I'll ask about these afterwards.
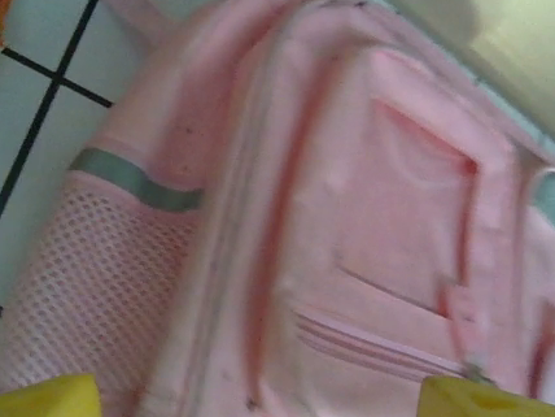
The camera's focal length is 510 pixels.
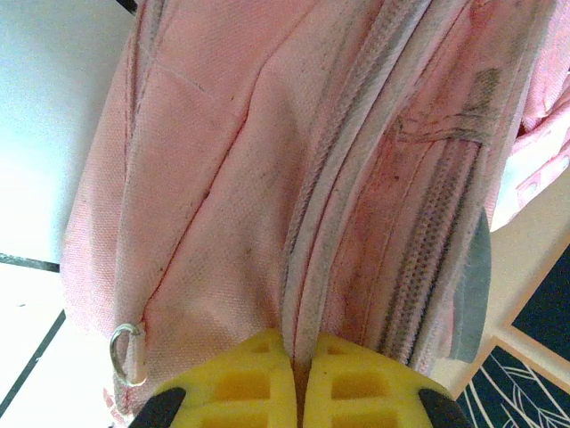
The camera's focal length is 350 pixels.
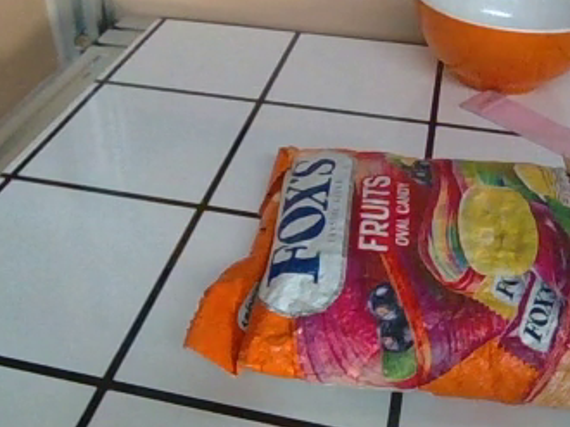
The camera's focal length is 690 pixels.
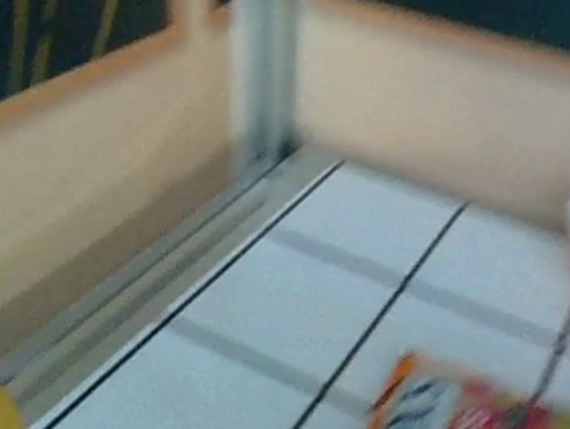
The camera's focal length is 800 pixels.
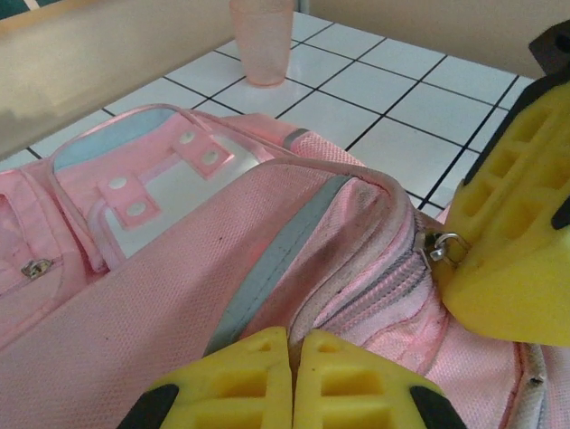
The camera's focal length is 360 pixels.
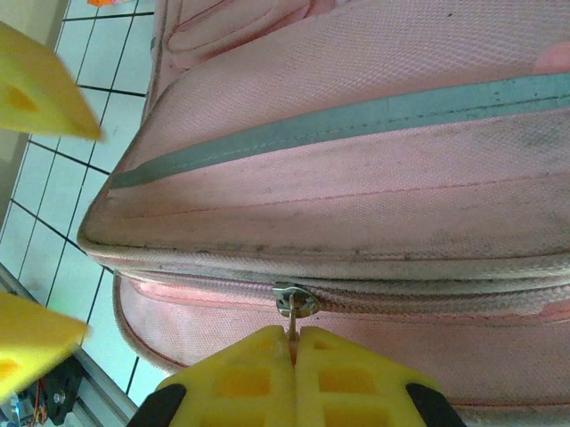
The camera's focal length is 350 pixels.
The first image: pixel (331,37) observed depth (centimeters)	21.0
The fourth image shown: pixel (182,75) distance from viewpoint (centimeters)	55.7
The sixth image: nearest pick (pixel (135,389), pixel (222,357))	pixel (222,357)
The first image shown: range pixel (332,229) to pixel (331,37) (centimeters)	8.1
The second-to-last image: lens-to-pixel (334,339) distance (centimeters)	8.3
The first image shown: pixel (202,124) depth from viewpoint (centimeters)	20.3
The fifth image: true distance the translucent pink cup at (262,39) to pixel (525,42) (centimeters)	37.3
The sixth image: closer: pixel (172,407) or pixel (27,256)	pixel (172,407)
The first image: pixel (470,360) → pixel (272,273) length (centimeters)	9.5
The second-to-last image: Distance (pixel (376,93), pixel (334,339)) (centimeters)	43.9
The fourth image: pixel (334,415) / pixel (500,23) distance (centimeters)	28.0
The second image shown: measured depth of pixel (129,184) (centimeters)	10.7
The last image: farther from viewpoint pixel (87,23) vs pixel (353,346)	pixel (87,23)
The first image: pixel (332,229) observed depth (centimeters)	18.4
